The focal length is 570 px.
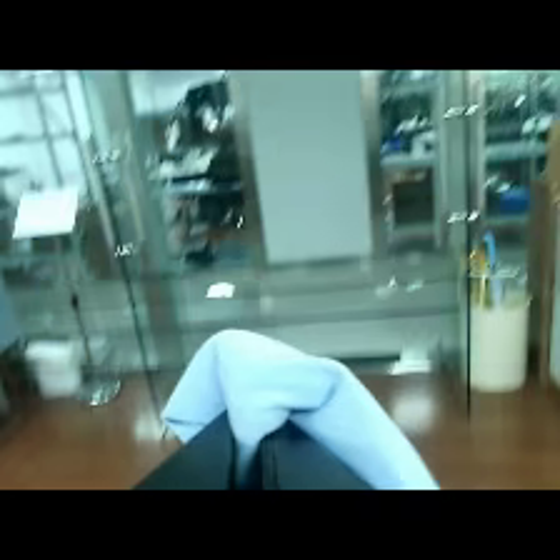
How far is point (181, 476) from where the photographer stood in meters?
0.138
